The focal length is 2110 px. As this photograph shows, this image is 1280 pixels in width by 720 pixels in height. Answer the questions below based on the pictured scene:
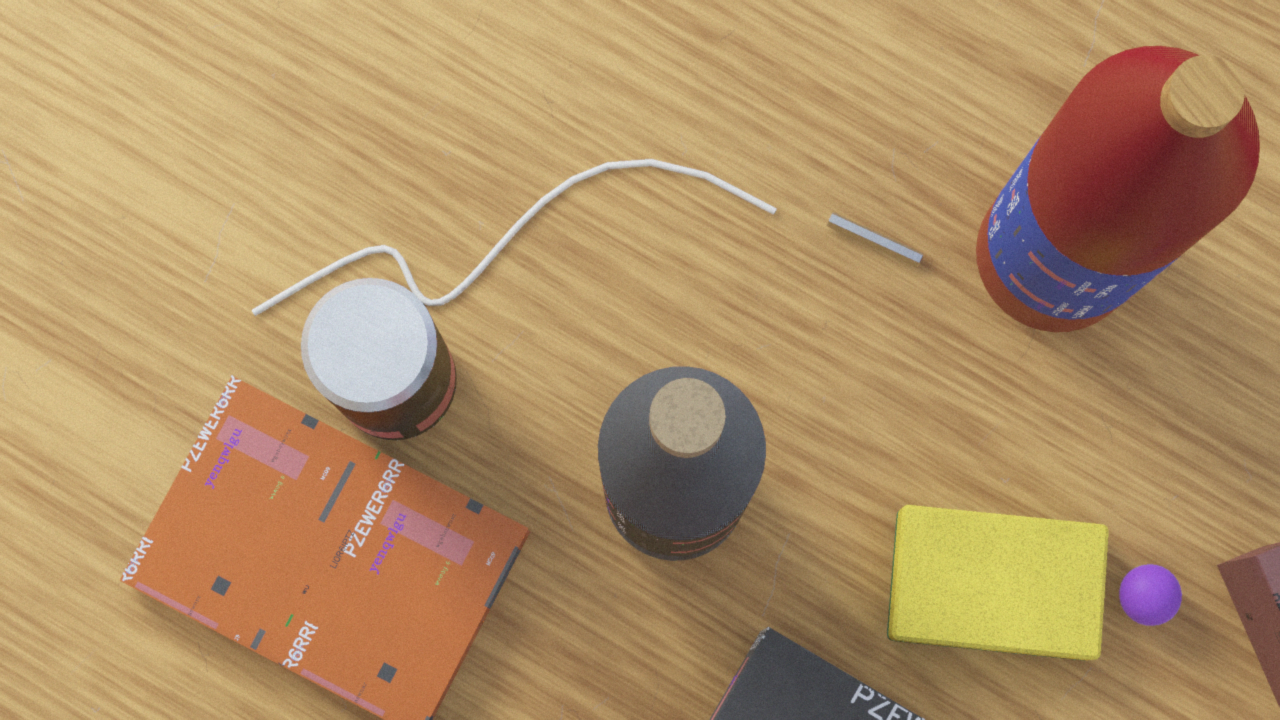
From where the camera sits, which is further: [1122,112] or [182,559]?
[182,559]

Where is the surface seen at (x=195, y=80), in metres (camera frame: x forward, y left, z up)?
(1.168, 0.247, 0.155)

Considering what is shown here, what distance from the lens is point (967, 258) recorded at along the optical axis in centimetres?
115.2

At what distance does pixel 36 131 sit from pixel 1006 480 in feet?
1.85

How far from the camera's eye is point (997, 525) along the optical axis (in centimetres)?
110.2

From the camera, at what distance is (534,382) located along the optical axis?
1.14 m

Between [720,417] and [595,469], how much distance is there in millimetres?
306

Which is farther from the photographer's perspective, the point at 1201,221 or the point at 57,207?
the point at 57,207

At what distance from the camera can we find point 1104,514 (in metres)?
1.13

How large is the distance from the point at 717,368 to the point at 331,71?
0.27 meters

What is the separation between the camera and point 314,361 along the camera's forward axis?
1.02 meters

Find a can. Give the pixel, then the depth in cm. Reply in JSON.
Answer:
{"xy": [379, 358], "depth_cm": 102.0}

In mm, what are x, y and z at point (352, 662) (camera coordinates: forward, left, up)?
(1095, 150, -157)

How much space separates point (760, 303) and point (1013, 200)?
6.67 inches

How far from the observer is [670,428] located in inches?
32.82

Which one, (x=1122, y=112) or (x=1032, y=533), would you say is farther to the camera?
(x=1032, y=533)

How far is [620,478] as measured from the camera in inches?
36.63

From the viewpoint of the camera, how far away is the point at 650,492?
918 millimetres
